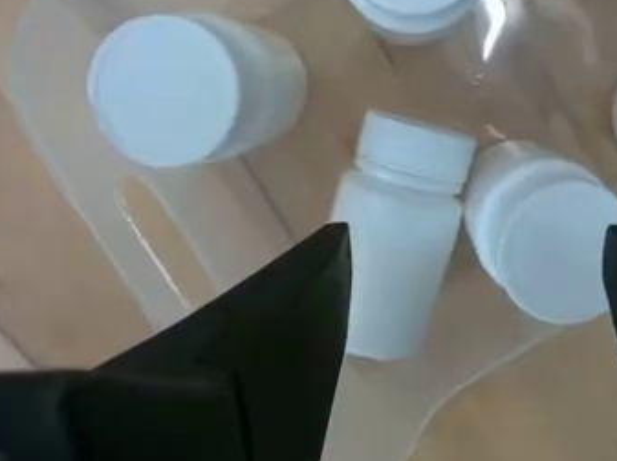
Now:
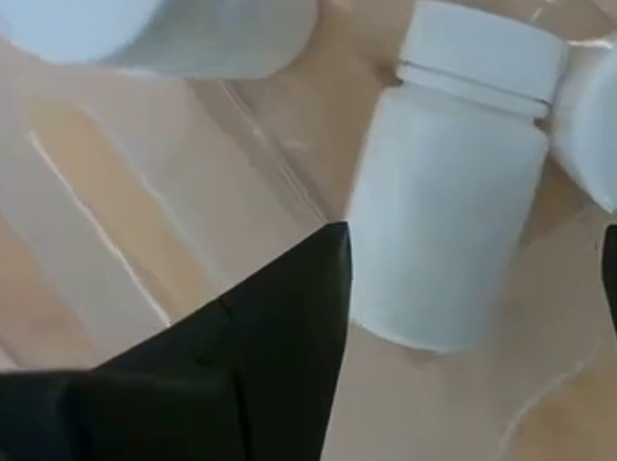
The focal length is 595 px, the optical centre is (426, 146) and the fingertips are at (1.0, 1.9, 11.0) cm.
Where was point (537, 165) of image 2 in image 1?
[454, 227]
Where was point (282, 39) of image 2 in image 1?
[282, 122]
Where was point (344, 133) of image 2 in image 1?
[317, 189]
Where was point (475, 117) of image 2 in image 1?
[409, 198]
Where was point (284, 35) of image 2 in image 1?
[284, 120]
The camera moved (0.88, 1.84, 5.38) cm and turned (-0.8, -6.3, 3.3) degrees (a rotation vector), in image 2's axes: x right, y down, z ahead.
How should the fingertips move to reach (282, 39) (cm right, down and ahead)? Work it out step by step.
In image 1: (282, 122)
Lens distortion: small
Corrected for the turn = (282, 122) rotated by (0.8, 6.3, -3.3) degrees = (348, 121)
Shift in y = 121 - 39 = 82 px
Pixels from centre = 121 - 146 = -25 px
Depth = (focal length * move down - pixels from centre * move ahead) / shift = (595 * 1.84 - (-25) * 5.38) / 82 = (1094.8 - (-134.5)) / 82 = 1229.3 / 82 = 15.0 cm
Right of the camera = (x - centre x) * depth / focal length = (282 - 426) * 15.0 / 595 = -3.6 cm
Down from the camera = (y - centre y) * depth / focal length = (39 - 146) * 15.0 / 595 = -2.7 cm
From the fingertips = (right, down, depth) - fingertips = (-3.6, -2.7, 15.0) - (1.0, 1.9, 11.0) = (-4.6, -4.6, 4.0) cm
Between the fingers? no
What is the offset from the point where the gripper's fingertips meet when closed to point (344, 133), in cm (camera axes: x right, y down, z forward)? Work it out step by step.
In image 1: (317, 189)
Lens distortion: small
Corrected for the turn = (317, 189) rotated by (0.8, 6.3, -3.3) degrees = (386, 184)
Shift in y = 184 - 133 = 51 px
Pixels from centre = 184 - 146 = 38 px
Depth = (focal length * move down - pixels from centre * move ahead) / shift = (595 * 1.84 - 38 * 5.38) / 51 = (1094.8 - 204.44) / 51 = 890.36 / 51 = 17.5 cm
Right of the camera = (x - centre x) * depth / focal length = (344 - 426) * 17.5 / 595 = -2.4 cm
Down from the camera = (y - centre y) * depth / focal length = (133 - 146) * 17.5 / 595 = -0.4 cm
From the fingertips = (right, down, depth) - fingertips = (-2.4, -0.4, 17.5) - (1.0, 1.9, 11.0) = (-3.4, -2.3, 6.5) cm
Between the fingers? no
